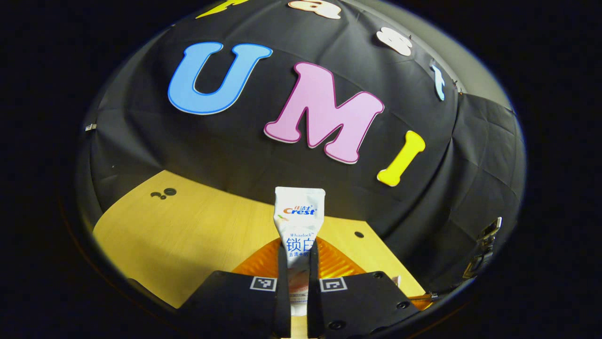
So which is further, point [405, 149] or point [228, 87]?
point [405, 149]
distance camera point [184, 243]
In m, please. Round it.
0.26 m
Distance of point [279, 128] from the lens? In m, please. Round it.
0.45 m
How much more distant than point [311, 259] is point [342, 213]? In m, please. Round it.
0.59 m
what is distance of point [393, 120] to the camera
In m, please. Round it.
0.48 m
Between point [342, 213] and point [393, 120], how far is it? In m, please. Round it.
0.53 m
